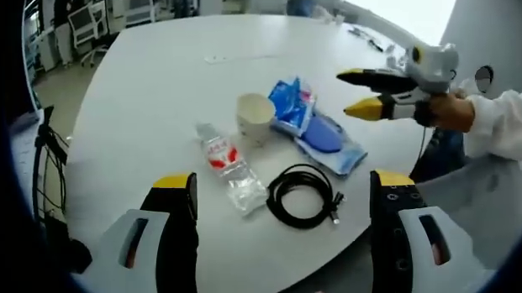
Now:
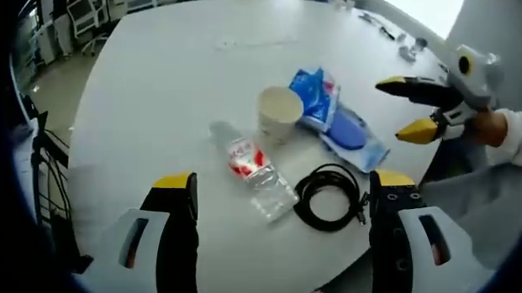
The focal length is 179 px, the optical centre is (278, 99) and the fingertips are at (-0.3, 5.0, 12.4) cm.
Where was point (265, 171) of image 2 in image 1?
[238, 167]
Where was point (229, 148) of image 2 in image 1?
[208, 146]
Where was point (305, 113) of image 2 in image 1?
[280, 118]
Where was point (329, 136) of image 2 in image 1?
[304, 140]
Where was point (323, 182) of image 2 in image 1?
[295, 182]
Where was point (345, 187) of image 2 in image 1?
[319, 187]
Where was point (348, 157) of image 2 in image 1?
[323, 159]
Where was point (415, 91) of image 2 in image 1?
[374, 81]
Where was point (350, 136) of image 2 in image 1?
[325, 140]
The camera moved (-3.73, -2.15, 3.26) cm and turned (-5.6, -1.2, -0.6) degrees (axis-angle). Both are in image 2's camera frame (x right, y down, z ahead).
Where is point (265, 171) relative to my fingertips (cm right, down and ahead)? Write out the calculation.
Match in image 1: (238, 167)
Lens distortion: small
With the camera's turn undone = (238, 167) rotated by (5.6, 1.2, 0.6) degrees = (243, 147)
Shift in y = 147 - 171 = -24 px
Pixels from centre = 147 - 99 = 48 px
Depth = (focal length * move down - pixels from centre * move ahead) / shift = (179 * (-2.15) - 48 * 3.26) / (-24) = (-384.85 - 156.48) / (-24) = -541.33 / (-24) = 22.6 cm
Right of the camera ≈ -1.8 cm
Down from the camera ≈ 9.7 cm
From the fingertips = (right, down, depth) - fingertips = (-1.8, 9.7, 22.6) - (-0.3, 5.0, 12.4) = (-1.5, 4.7, 10.2) cm
Between the fingers? no
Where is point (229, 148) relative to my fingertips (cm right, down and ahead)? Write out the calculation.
Match in image 1: (208, 146)
Lens distortion: small
With the camera's turn undone = (208, 146) rotated by (5.6, 1.2, 0.6) degrees = (213, 127)
Shift in y = 127 - 148 = -21 px
Pixels from centre = 127 - 99 = 28 px
Depth = (focal length * move down - pixels from centre * move ahead) / shift = (179 * (-2.15) - 28 * 3.26) / (-21) = (-384.85 - 91.28) / (-21) = -476.13 / (-21) = 22.7 cm
Right of the camera ≈ -6.5 cm
Down from the camera ≈ 6.7 cm
From the fingertips = (right, down, depth) - fingertips = (-6.5, 6.7, 22.7) - (-0.3, 5.0, 12.4) = (-6.2, 1.7, 10.3) cm
Between the fingers? no
